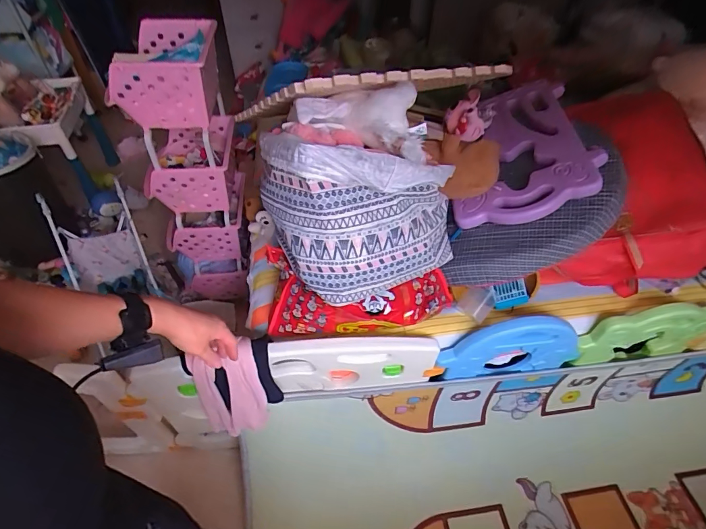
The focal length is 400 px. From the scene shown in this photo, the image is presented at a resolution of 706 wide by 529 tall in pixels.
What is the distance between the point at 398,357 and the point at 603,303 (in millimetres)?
570

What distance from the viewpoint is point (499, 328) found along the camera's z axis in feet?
3.129

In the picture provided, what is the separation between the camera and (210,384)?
0.904 metres

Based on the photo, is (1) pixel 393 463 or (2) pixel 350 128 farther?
(1) pixel 393 463

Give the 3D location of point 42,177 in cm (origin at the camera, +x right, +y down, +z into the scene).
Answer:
(-142.8, -40.2, 184.2)

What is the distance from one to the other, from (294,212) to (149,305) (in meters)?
0.338

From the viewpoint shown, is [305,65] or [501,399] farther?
[305,65]

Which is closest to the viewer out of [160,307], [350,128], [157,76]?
[160,307]

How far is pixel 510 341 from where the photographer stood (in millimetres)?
975

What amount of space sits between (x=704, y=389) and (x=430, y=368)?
103.9cm

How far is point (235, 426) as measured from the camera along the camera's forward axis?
3.244 feet

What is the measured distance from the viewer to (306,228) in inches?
30.68

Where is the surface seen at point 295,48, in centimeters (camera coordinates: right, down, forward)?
(-30.3, -113.1, 210.0)

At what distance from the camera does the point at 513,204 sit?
0.984m

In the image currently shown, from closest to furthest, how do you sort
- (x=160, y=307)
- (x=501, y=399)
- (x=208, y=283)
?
(x=160, y=307)
(x=501, y=399)
(x=208, y=283)

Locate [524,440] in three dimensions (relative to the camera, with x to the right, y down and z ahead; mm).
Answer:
(548, 564, 1278)

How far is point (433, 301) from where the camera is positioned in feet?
3.195

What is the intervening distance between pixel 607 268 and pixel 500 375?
15.49 inches

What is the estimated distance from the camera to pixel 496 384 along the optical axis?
115.8 centimetres

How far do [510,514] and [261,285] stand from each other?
99.9cm

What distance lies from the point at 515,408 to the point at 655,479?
1.580 feet

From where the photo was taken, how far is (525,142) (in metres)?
1.085
